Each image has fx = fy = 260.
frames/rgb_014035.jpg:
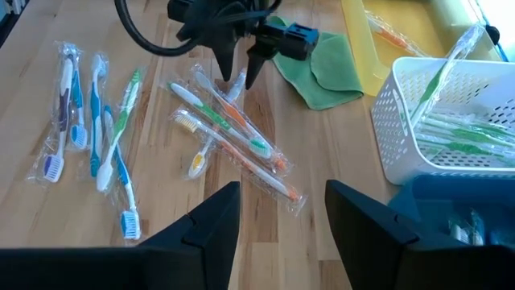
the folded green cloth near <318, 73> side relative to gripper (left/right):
Right.
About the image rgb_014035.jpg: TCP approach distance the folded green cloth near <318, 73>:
31.3 cm.
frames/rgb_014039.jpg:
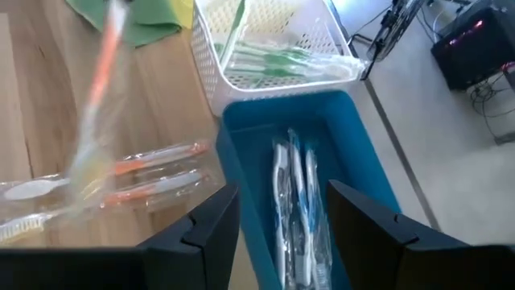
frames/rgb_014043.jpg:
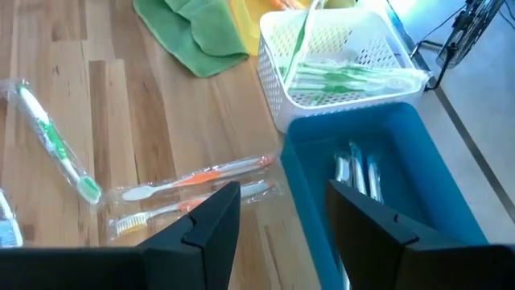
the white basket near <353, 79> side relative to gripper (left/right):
Right.
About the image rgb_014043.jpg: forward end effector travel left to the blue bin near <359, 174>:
21.5 cm.
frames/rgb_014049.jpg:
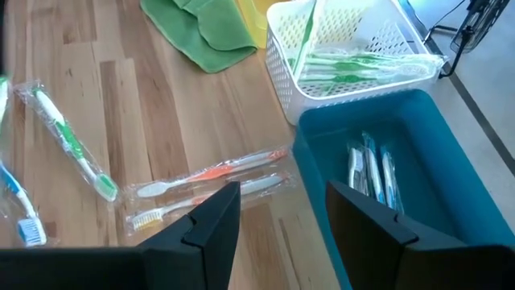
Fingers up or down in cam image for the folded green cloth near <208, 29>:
Up.
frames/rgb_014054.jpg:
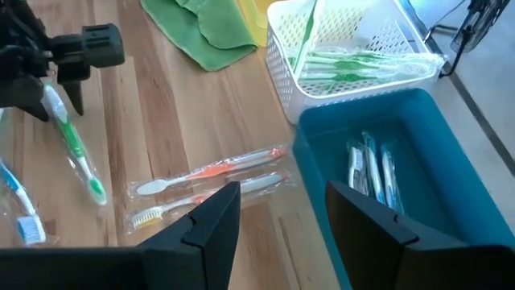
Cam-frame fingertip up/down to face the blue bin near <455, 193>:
Down.
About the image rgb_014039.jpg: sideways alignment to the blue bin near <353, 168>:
Right: 11.6 cm.
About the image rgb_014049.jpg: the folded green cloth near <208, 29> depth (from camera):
39.5 cm.
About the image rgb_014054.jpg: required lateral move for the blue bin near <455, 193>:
Right.
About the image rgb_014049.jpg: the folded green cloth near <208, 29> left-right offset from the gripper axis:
Left: 9.4 cm.
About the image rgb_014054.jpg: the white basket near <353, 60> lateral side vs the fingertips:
Right.
